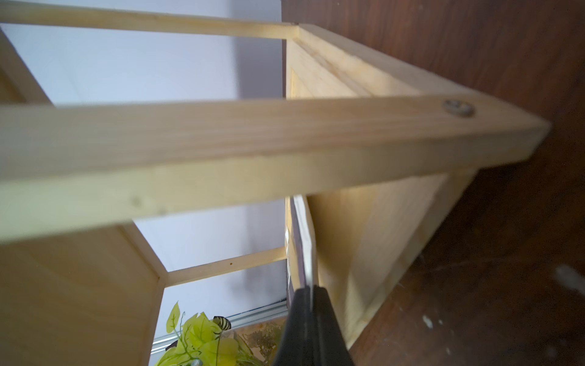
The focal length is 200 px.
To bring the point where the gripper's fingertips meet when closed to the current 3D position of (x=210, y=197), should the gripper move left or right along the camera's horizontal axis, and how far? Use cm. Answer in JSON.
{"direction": "left", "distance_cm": 1.6}

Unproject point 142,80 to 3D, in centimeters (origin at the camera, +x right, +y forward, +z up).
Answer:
(-22.4, 29.0, 13.8)

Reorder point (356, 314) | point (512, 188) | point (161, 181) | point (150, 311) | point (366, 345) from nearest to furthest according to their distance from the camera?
point (161, 181) → point (512, 188) → point (356, 314) → point (366, 345) → point (150, 311)

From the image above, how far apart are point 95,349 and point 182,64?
0.313 m

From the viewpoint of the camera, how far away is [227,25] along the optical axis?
142 mm

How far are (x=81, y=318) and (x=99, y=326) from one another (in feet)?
0.070

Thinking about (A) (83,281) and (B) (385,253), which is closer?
(B) (385,253)

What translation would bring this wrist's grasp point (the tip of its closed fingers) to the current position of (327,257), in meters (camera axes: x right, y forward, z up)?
(0.016, 0.025, 0.011)

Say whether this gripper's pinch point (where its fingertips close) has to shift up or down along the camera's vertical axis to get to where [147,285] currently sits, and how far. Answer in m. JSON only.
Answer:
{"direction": "down", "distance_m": 0.066}

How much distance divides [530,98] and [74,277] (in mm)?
274

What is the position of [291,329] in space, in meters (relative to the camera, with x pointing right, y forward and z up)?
(-0.003, 0.068, -0.045)

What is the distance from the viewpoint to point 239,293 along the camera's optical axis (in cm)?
73.8

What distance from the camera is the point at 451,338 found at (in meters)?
0.079

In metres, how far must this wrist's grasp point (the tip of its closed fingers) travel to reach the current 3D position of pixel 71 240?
0.196

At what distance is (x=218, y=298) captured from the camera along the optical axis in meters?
0.717

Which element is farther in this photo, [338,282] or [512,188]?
[338,282]

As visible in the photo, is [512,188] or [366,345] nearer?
[512,188]

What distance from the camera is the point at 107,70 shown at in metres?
0.274

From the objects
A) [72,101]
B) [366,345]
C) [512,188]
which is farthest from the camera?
[72,101]

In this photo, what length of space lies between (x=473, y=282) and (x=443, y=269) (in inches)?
0.44

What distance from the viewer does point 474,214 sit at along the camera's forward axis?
65 millimetres

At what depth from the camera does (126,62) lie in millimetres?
275

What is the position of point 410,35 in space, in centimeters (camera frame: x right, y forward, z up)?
(4.1, 7.5, 5.1)

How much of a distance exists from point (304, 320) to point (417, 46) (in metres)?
0.099

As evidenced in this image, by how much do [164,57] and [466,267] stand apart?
1.227ft

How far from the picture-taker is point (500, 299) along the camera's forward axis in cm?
6.1

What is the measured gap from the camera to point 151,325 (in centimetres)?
24.7
